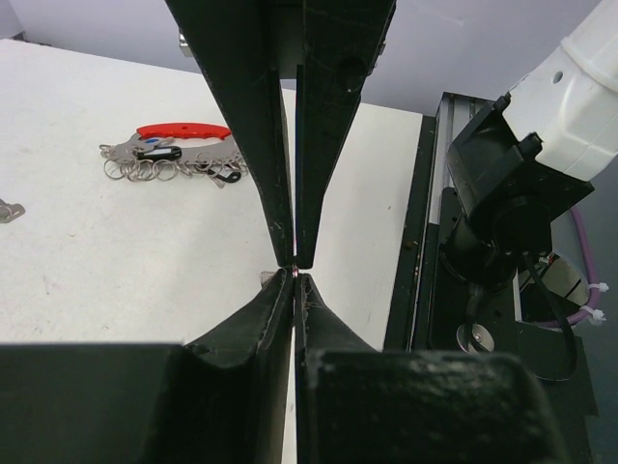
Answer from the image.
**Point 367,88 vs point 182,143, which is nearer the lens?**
It's point 182,143.

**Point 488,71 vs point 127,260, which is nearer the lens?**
It's point 127,260.

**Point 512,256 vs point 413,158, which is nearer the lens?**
It's point 512,256.

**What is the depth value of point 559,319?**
Its depth is about 32.0 cm.

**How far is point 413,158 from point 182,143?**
About 28.3 cm.

